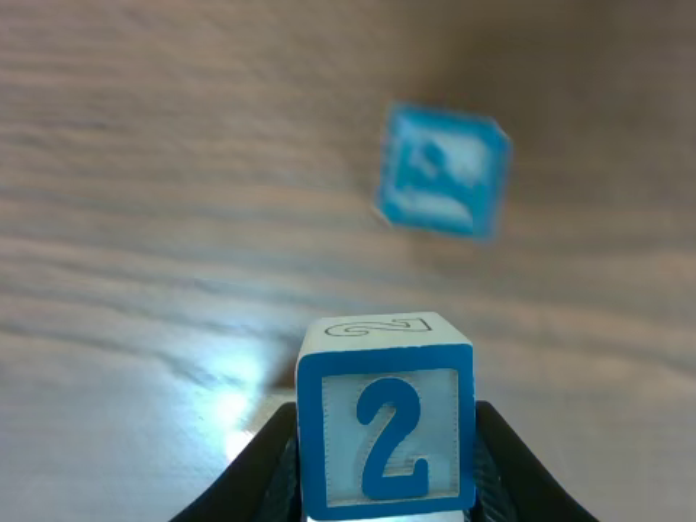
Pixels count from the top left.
est. distance the surface at (660, 268) to the surface at (670, 295) (metres): 0.010
the surface at (239, 471) / the surface at (582, 438) distance (metres): 0.141
depth reading for the surface at (641, 83) (metres): 0.141
the surface at (670, 295) distance from viewpoint (metres): 0.150
viewer distance to the surface at (660, 268) (metres): 0.149
distance between the surface at (444, 54) and the surface at (15, 425) (metres): 0.205
